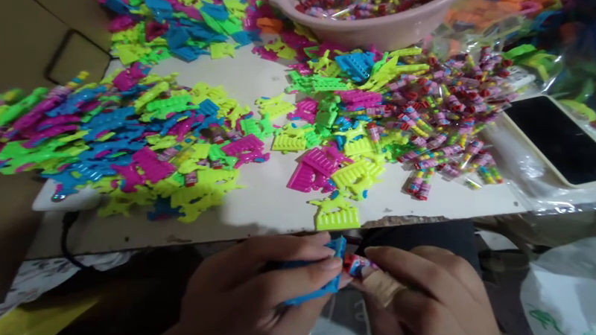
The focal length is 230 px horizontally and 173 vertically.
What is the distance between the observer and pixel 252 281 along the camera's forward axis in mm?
131

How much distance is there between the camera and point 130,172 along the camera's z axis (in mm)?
311

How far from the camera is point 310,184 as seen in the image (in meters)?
0.341

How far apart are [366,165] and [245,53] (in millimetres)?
401

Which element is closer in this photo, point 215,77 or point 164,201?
point 164,201

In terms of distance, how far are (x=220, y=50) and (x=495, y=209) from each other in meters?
0.606

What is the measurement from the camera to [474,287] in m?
0.133

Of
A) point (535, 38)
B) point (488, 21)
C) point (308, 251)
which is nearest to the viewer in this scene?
point (308, 251)

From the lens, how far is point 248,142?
1.203ft

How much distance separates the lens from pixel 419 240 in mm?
391

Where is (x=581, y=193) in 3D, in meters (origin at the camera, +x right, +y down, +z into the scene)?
(0.361, 0.046, 0.268)

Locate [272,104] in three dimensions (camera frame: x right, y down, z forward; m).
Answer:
(-0.043, -0.148, 0.401)

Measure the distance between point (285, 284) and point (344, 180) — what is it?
0.719ft

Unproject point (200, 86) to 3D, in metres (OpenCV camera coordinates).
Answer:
(-0.181, -0.201, 0.434)

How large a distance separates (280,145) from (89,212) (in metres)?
0.292

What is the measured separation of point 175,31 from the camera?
1.483 ft

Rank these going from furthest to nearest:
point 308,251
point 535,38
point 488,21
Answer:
point 488,21
point 535,38
point 308,251

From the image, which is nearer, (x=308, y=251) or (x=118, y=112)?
(x=308, y=251)

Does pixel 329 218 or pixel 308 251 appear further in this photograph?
pixel 329 218

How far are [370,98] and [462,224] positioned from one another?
0.947 feet

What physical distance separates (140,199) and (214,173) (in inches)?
3.77

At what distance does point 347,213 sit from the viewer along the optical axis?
1.052 ft

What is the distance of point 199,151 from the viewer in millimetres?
355
